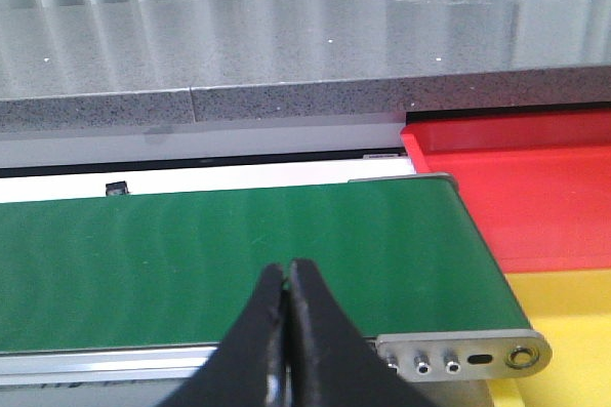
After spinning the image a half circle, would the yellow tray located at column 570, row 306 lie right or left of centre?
left
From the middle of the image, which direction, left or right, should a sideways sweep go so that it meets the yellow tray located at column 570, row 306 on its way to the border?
right
